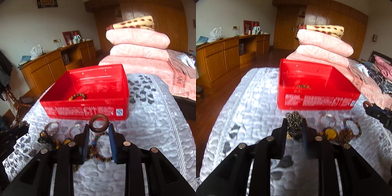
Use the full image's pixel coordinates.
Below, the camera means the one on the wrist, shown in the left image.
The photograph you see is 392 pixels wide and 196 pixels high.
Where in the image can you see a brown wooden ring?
(99, 123)

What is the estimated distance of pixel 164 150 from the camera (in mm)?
130

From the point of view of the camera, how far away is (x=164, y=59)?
2.241 feet

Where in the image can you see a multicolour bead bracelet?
(99,148)

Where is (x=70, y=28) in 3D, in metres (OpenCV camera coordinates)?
(-0.849, -2.147, 2.191)

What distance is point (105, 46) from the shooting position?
3690 millimetres

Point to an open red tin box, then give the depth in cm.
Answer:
(89, 96), 32.4 cm

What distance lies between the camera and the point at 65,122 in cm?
24.9

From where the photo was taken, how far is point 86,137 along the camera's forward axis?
91 mm

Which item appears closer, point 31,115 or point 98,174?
point 98,174

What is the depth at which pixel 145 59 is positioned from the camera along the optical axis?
75.6 cm

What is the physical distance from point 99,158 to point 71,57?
98.64 inches

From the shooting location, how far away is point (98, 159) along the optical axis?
5.93 inches

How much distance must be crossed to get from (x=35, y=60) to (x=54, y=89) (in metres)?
1.422

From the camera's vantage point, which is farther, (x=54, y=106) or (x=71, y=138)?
(x=54, y=106)

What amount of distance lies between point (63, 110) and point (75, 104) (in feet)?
0.160

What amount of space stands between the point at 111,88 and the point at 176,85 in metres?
0.642

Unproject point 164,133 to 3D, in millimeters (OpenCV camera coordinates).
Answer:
(153, 79, 160)

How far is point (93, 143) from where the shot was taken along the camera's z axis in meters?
0.182

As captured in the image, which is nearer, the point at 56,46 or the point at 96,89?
the point at 96,89

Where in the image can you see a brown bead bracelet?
(77, 95)
